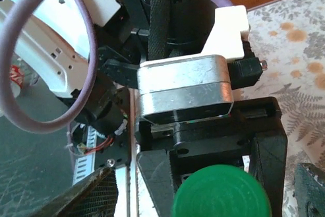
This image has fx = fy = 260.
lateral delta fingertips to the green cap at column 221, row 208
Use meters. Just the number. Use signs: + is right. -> +0.006
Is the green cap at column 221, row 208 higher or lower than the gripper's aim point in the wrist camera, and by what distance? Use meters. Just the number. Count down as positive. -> +0.011
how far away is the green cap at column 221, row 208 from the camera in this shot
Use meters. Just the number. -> 0.096
